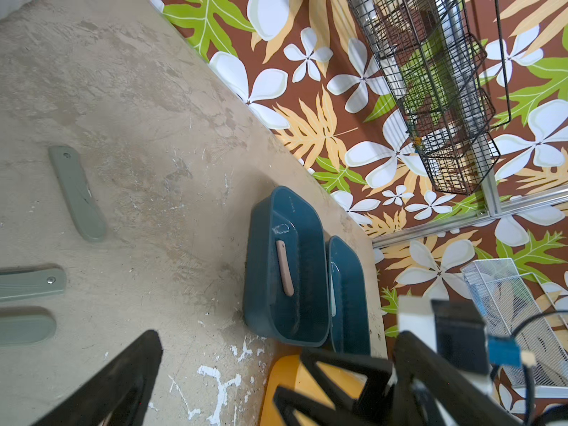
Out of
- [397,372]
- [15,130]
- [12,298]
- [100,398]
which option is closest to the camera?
[100,398]

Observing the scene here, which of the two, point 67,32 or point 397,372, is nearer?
point 397,372

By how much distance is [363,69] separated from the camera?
1.646 feet

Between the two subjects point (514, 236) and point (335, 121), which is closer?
point (335, 121)

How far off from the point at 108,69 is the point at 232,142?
0.21 metres

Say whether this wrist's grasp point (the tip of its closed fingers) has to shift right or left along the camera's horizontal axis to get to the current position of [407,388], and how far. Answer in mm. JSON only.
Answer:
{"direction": "right", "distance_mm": 48}

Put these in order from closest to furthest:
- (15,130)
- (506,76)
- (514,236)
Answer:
1. (15,130)
2. (506,76)
3. (514,236)

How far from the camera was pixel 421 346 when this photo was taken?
0.278ft

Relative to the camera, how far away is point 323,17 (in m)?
0.44

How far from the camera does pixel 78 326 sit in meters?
0.22

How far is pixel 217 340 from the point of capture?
32.0cm

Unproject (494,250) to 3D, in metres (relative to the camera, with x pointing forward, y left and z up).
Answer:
(0.754, -0.647, -0.108)

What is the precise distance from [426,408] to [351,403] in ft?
0.55

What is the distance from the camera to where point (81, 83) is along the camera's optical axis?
279 mm

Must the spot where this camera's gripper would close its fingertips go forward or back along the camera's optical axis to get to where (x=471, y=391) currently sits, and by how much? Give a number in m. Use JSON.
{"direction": "back", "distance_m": 0.029}

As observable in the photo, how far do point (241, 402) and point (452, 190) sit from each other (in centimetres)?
74.4

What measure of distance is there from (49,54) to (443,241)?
105.8cm

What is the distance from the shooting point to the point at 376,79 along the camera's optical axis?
0.52 metres

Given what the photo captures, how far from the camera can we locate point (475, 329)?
0.446 ft

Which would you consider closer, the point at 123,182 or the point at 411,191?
the point at 123,182

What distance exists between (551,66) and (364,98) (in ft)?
1.10

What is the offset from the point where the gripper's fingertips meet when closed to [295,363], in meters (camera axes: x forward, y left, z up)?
(0.249, -0.018, -0.152)

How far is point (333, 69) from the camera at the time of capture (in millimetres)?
508

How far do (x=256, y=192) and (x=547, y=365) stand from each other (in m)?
0.76

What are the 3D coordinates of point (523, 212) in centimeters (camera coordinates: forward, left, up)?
(75.4, -73.5, 0.4)

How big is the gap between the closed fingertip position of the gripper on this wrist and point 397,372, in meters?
0.05

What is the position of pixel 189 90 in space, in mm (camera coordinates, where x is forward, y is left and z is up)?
(417, 169, 204)
